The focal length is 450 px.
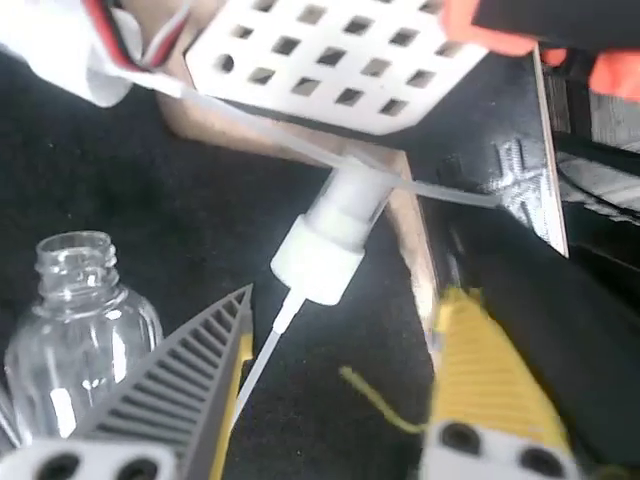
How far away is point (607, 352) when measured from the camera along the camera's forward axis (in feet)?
0.286

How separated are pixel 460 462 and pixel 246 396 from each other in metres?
0.115

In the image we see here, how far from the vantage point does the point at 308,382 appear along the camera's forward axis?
16.9cm

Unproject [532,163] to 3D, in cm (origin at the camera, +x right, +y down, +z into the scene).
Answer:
(6.8, -2.1, 13.8)

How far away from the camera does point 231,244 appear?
6.03 inches

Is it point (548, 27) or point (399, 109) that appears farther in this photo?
point (399, 109)

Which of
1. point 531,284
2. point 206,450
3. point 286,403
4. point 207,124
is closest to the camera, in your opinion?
point 206,450

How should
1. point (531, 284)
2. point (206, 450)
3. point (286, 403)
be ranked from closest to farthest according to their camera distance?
point (206, 450), point (531, 284), point (286, 403)

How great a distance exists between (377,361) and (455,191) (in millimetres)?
67

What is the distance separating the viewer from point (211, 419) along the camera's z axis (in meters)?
0.088

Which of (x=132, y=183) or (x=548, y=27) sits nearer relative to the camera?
(x=548, y=27)

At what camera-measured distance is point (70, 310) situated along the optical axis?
13.2 cm

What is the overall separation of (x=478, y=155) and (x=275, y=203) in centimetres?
6.5

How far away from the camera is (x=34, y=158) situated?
0.150m

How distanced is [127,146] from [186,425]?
0.096 metres

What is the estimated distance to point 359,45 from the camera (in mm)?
114

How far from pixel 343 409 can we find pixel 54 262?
11.2 cm

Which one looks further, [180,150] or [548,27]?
[180,150]

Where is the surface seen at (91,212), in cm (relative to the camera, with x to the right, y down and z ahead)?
(-7.3, -0.7, 15.4)

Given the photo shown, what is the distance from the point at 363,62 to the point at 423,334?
95 mm

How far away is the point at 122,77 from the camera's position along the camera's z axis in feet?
0.414

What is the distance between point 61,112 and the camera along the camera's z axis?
145 millimetres

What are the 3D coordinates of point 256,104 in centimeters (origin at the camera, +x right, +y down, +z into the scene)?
(-1.4, -3.5, 12.2)
